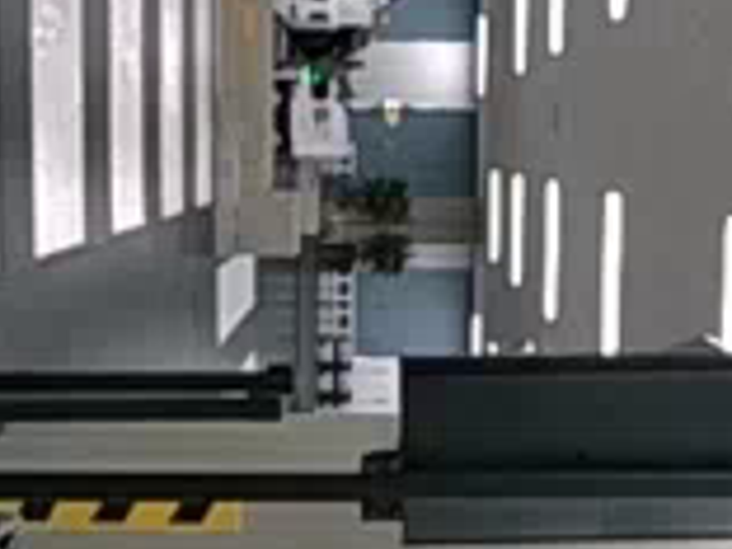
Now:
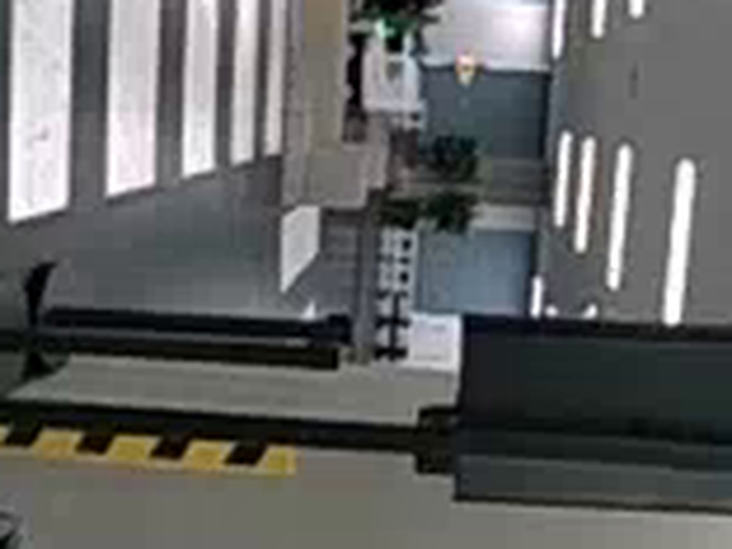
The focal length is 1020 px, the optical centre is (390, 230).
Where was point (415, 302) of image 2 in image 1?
[356, 346]
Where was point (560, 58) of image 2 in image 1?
[484, 96]
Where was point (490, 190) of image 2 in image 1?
[423, 230]
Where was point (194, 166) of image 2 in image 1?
[124, 222]
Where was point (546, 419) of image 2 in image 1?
[488, 457]
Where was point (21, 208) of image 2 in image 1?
out of view
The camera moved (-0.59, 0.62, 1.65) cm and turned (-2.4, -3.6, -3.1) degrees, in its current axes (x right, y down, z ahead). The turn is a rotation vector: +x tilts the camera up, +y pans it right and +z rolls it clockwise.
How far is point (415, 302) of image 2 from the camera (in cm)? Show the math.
Match in image 1: (356, 346)
Lens distortion: small
Corrected for the turn = (356, 346) rotated by (2.4, 3.6, 3.1) degrees = (415, 303)
Shift in y = 303 - 302 = 1 px, too small to triangulate
Depth ≈ 1144.1 cm
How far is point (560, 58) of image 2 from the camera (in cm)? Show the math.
Match in image 1: (484, 96)
Lens distortion: small
Corrected for the turn = (484, 96) rotated by (2.4, 3.6, 3.1) degrees = (558, 58)
Shift in x = 558 - 560 = -2 px, too small to triangulate
Depth ≈ 1041.4 cm
